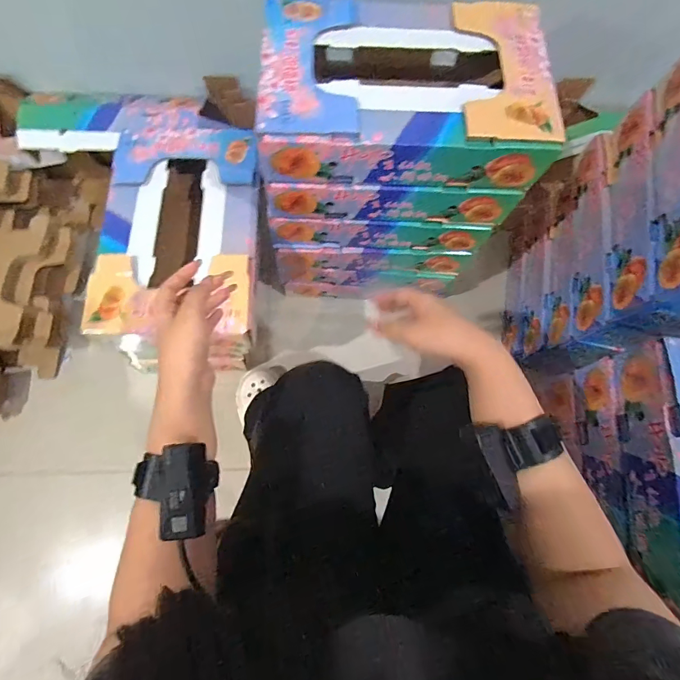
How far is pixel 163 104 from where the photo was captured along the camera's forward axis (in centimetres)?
86.0

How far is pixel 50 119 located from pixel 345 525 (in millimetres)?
1018

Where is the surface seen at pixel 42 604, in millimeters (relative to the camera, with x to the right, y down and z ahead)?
(-582, 516, 777)

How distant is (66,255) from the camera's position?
0.939 metres

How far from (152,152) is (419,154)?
18.89 inches

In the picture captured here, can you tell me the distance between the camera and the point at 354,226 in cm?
70.9

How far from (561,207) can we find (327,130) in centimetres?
63.5

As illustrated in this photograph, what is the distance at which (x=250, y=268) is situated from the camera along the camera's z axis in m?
0.631

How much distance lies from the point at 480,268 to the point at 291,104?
27.25 inches

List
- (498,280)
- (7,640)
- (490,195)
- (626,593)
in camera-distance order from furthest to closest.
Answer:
(498,280) → (7,640) → (490,195) → (626,593)

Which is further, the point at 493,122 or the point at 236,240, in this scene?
the point at 236,240

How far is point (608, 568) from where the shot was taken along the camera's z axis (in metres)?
0.320

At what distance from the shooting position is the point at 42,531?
80.2 centimetres

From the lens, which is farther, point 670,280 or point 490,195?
point 490,195

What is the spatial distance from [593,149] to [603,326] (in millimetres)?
370

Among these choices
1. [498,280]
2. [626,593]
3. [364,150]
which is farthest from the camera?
[498,280]

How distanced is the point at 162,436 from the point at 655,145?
0.804 meters

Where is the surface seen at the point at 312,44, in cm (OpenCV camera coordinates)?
(-3.9, -40.7, 53.7)

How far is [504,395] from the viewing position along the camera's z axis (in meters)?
0.370

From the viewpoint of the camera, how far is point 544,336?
0.855 meters

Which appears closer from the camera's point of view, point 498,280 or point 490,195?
point 490,195

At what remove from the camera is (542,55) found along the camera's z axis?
552 mm

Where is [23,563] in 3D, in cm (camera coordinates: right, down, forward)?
(-63.0, 44.4, 78.7)
